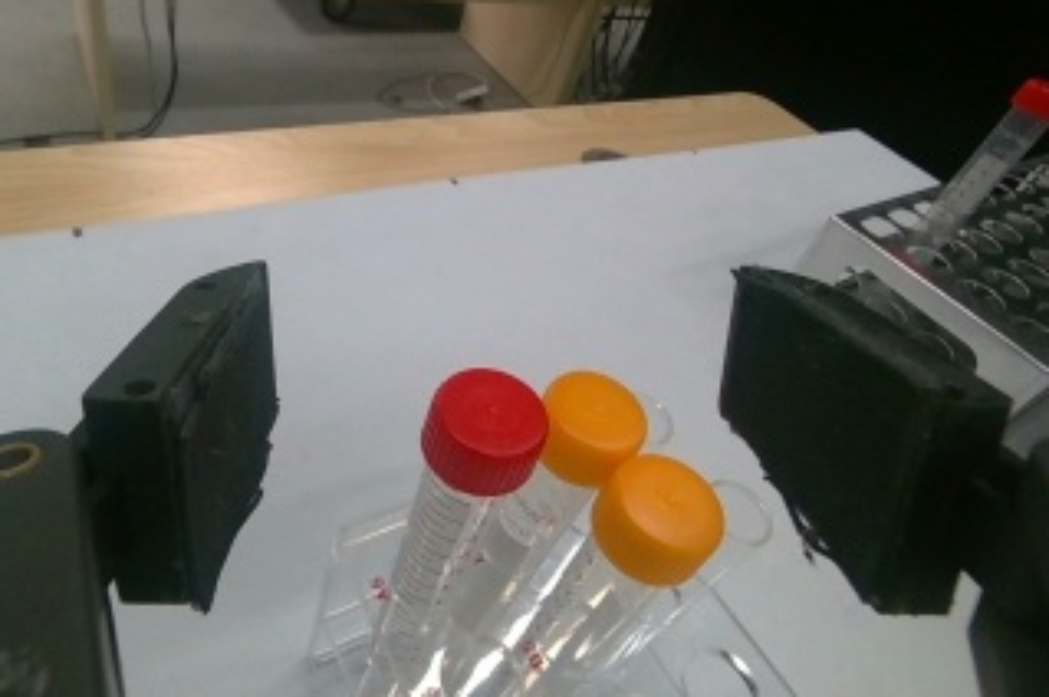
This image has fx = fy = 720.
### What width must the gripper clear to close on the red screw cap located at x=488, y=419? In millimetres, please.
19

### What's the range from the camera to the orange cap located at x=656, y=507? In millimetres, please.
121

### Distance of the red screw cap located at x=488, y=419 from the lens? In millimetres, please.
121

